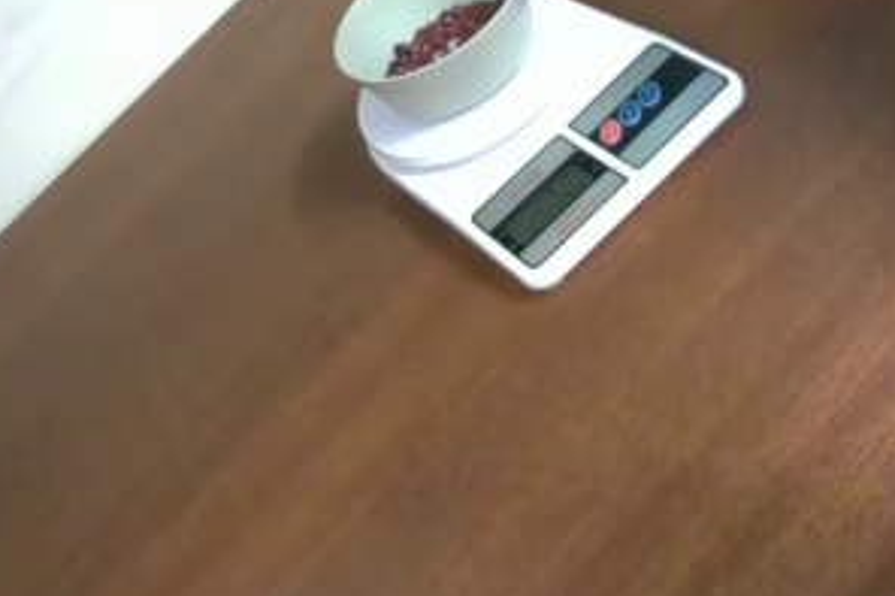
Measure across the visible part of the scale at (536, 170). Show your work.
Physical span ≈ 15.2 cm
Opposite edges: (436, 212), (628, 24)
Apparent span = √((628 − 436)² + (212 − 24)²) = 269 px
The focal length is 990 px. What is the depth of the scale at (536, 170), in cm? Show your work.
Distance = focal length × physical span / apparent span = 990 × 15.2 / 269 = 55.9 cm
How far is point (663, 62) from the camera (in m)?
0.526
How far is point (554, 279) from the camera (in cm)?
49.3
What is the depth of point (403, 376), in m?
0.519
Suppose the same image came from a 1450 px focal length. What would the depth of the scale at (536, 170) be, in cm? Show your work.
Distance = focal length × physical span / apparent span = 1450 × 15.2 / 269 = 81.9 cm
